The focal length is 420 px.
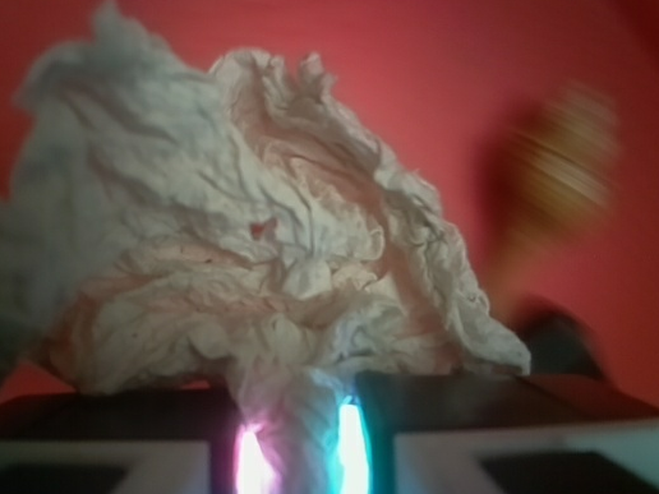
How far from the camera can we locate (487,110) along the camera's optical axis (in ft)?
0.494

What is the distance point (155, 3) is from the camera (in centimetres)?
11.5

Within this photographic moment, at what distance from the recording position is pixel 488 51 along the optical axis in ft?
0.492

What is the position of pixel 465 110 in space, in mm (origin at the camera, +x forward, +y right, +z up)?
(148, 47, 47)

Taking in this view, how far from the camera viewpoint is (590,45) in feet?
0.534

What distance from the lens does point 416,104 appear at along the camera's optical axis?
144 millimetres

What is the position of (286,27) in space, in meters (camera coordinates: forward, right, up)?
(0.128, -0.013, 0.067)

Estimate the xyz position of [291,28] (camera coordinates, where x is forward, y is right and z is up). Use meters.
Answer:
(0.129, -0.011, 0.067)

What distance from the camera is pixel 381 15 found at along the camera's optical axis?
5.42 inches

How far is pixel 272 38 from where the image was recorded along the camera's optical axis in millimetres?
127

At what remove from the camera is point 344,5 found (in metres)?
0.133

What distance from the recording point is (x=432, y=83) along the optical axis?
14.5 cm
